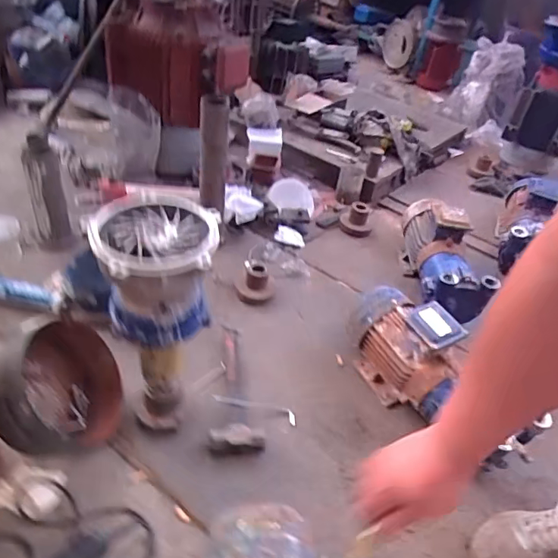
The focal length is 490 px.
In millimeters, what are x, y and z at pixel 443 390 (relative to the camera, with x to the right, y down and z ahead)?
(355, 242, 1069)

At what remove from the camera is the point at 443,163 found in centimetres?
247.9

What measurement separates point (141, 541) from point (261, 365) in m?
0.484

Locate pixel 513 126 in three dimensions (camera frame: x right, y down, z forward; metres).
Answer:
(1.191, -0.771, 2.507)

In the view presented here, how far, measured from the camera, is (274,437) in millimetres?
1064

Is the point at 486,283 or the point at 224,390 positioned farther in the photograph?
the point at 486,283

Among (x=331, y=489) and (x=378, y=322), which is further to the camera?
(x=378, y=322)

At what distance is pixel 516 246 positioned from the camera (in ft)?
5.509

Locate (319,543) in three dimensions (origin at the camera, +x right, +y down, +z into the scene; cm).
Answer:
(7.7, 50.1, 93.4)

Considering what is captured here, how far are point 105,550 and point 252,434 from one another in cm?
34.0

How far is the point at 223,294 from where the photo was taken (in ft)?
4.729

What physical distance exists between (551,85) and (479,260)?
1.071m

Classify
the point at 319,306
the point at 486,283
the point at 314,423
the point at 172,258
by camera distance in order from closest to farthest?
the point at 172,258, the point at 314,423, the point at 486,283, the point at 319,306

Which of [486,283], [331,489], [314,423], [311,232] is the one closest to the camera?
[331,489]

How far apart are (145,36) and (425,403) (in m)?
1.663

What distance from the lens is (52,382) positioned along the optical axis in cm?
110.9

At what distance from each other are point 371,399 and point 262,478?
34.5cm

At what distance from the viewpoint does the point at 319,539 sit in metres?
0.939

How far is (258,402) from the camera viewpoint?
1147 millimetres

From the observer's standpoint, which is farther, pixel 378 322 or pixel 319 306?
pixel 319 306

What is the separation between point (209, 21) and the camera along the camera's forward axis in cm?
181.1

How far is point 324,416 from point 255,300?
419 millimetres

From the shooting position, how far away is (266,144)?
2.304m
